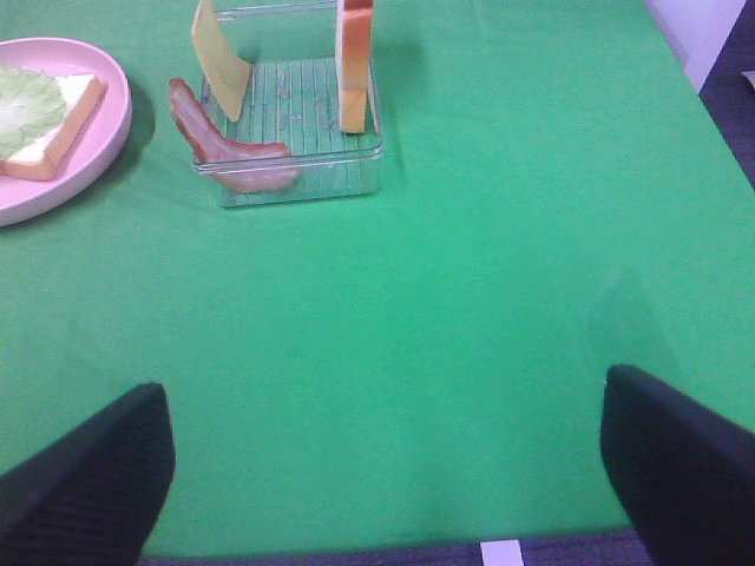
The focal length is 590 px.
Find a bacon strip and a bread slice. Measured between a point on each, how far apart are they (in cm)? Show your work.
Bacon strip: at (210, 146), depth ≈ 41.8 cm
Bread slice: at (349, 100), depth ≈ 45.3 cm
Gap in the image plane ≈ 10.6 cm
Depth gap = 45.3 - 41.8 = 3.5 cm
Distance = √(gap in the image plane² + depth gap²) = √(10.6² + 3.5²) = 11.2 cm
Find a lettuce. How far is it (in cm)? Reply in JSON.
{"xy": [32, 105], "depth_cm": 47.8}
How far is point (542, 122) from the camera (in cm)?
48.3
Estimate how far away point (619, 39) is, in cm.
54.3
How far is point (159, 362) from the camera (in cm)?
36.8
